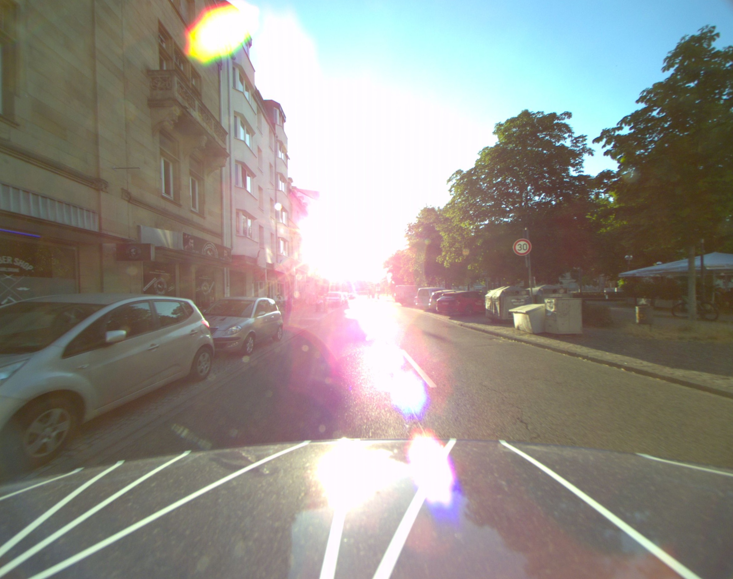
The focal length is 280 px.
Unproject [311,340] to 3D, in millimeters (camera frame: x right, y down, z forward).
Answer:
(-2074, 1934, 10483)

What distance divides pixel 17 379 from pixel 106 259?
6906 millimetres

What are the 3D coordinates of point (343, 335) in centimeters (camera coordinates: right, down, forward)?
(-98, 188, 1151)

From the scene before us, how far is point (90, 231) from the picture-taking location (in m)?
7.28

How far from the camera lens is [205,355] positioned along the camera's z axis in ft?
17.5

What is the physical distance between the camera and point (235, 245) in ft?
51.2

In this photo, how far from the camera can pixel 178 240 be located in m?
9.53

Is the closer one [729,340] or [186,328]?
[186,328]

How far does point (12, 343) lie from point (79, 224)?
5.99 meters

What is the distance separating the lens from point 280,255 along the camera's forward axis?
934 inches

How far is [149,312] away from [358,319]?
1445cm

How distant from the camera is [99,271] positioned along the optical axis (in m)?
7.53

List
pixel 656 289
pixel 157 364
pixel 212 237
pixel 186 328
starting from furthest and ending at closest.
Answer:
pixel 656 289, pixel 212 237, pixel 186 328, pixel 157 364

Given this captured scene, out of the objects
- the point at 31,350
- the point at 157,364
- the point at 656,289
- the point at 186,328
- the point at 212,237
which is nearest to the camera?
the point at 31,350

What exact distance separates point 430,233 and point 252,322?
81.7 feet

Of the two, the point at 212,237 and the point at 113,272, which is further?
the point at 212,237

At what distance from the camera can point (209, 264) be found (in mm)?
11515

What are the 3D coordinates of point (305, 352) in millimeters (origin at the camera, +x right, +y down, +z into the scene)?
(-1827, 1872, 8268)

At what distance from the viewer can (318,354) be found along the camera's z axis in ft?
26.3

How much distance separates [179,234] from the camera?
11128 millimetres

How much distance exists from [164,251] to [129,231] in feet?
4.01

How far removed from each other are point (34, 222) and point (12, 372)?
576 centimetres

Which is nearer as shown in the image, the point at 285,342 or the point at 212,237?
the point at 285,342
